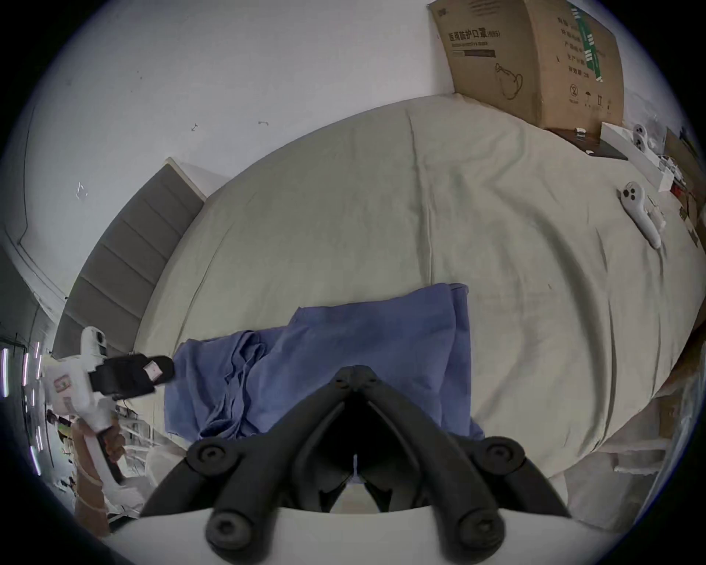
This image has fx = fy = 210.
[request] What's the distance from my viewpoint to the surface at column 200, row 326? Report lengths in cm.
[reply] 32.4 cm
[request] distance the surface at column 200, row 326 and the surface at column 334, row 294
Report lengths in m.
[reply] 0.289 m
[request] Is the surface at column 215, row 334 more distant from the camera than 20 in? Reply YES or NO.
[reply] NO
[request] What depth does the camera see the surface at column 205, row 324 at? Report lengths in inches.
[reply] 12.6 in
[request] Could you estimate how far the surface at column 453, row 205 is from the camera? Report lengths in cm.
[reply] 25.2 cm
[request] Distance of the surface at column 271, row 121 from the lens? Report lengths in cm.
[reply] 76.0 cm
